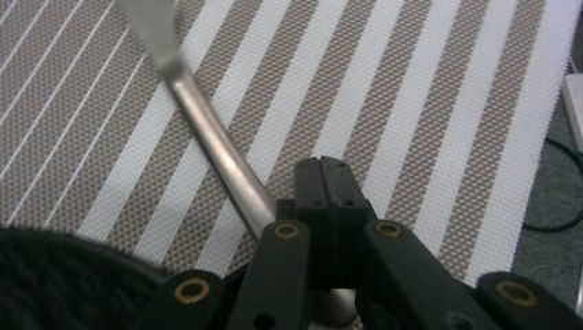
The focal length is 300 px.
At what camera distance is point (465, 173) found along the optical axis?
113mm

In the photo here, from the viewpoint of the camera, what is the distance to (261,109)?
118 millimetres

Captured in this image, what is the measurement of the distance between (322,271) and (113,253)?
0.060 meters

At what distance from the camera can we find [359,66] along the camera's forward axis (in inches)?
4.80

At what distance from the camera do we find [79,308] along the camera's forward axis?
0.286ft

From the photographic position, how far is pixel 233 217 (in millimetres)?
110

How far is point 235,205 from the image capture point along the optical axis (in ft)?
0.360

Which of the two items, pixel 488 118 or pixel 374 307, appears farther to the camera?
pixel 488 118

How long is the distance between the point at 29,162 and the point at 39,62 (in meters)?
0.042

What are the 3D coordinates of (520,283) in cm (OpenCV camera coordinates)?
(4.4, 2.3, 5.7)

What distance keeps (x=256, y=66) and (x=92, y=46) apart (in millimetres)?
69

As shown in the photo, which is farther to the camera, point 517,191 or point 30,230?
point 517,191

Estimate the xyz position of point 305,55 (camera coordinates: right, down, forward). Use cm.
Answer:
(0.6, -4.5, 12.3)

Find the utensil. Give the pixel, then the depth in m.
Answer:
[212, 145], 0.114 m

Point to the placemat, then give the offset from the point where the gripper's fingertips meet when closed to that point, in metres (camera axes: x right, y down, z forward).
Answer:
[413,103], offset (0.040, -0.031, 0.007)

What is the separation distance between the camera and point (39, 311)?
0.288 feet

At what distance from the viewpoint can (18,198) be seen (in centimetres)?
11.1

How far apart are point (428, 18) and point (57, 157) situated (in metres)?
0.161

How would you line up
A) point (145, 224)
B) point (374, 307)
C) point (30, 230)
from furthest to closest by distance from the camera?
point (145, 224)
point (30, 230)
point (374, 307)
